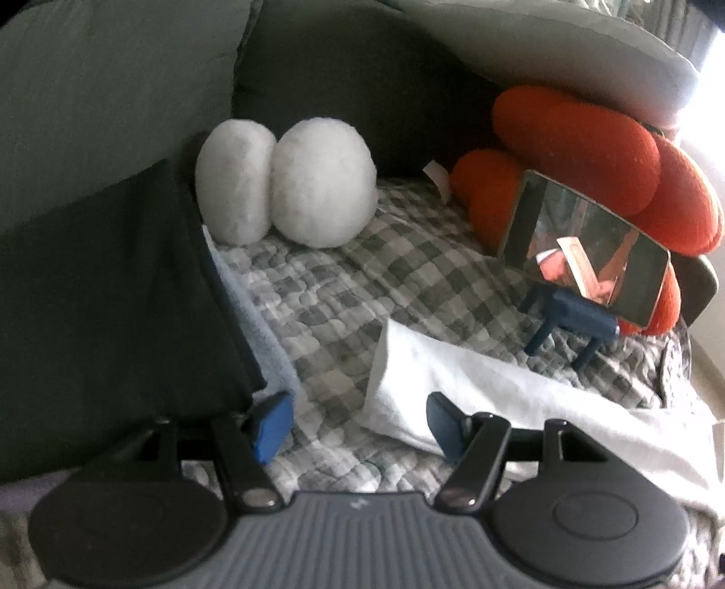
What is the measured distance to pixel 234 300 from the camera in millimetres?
164

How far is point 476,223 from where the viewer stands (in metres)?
0.36

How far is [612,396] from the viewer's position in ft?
0.75

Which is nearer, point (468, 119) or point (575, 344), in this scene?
point (575, 344)

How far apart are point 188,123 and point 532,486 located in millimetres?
347

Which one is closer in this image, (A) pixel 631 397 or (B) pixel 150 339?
(B) pixel 150 339

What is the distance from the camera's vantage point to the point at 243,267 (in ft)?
0.84

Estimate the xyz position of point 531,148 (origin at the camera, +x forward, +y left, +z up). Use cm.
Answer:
(30.2, -19.0, 18.7)

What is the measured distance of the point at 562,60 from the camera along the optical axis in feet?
0.75

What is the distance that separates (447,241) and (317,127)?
15.0 centimetres

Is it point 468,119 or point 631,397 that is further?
point 468,119

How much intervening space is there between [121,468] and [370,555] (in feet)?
0.20

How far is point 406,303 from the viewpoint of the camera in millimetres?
259

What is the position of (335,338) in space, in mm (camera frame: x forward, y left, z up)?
(224, 15, -13)

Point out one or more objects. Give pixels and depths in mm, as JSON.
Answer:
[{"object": "sleeve", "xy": [475, 385], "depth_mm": 210}]

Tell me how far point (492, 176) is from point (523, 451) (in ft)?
1.15

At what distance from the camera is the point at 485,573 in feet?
0.13

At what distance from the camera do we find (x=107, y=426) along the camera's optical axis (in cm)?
9.4
